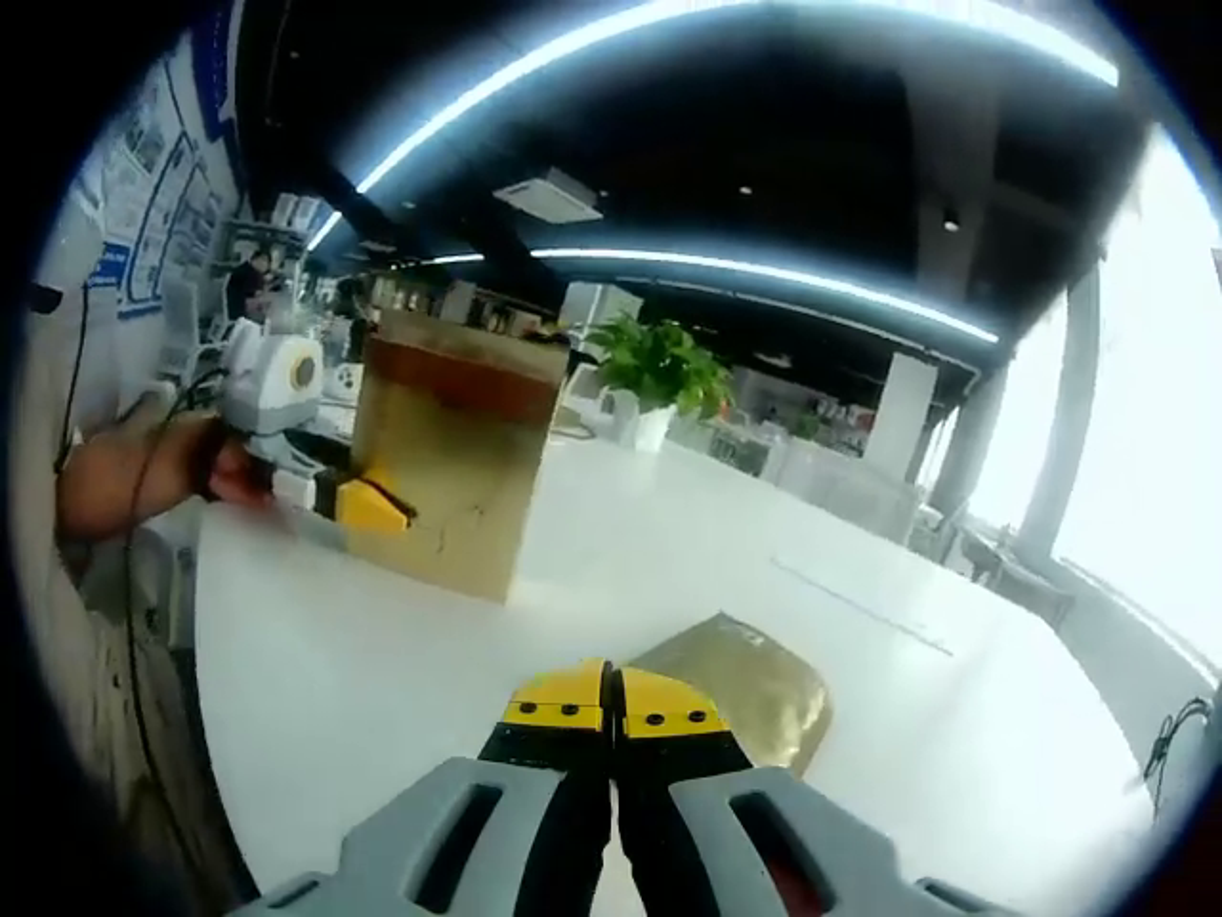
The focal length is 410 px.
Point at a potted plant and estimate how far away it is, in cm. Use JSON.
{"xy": [655, 371], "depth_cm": 86.8}
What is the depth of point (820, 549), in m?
0.625
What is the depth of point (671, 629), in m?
0.293
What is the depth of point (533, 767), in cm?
6.0
